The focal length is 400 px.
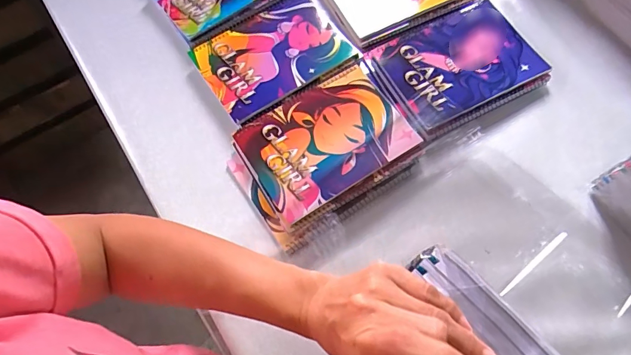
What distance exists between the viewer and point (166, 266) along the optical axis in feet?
1.01

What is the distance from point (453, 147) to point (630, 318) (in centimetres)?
27.2

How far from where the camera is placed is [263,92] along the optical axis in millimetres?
548

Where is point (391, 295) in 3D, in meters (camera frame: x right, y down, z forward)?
(0.047, 0.072, 0.241)

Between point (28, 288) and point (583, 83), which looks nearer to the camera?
point (28, 288)

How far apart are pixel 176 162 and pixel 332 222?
0.741 feet

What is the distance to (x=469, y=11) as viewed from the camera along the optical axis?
22.79 inches

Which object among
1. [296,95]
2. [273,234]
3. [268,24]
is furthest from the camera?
[268,24]

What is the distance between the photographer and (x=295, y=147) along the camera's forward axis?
0.51 metres

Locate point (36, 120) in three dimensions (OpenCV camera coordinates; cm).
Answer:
(-87.1, -17.6, 129.7)

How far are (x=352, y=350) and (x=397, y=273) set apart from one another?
0.06m

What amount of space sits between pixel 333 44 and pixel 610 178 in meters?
0.39

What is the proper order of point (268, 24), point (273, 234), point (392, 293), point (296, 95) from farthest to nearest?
1. point (268, 24)
2. point (296, 95)
3. point (273, 234)
4. point (392, 293)

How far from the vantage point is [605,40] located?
574mm

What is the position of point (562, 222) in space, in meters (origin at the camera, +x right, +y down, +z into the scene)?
(0.298, 0.054, 0.469)

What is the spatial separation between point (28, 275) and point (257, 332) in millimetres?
238

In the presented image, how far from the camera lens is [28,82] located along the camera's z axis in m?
1.25

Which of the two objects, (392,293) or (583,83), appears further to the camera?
(583,83)

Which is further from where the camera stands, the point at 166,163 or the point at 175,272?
the point at 166,163

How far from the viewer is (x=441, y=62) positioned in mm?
545

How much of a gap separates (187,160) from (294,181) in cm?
15.6

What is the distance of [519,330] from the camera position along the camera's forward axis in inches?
9.86

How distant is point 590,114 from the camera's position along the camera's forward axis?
52.7cm
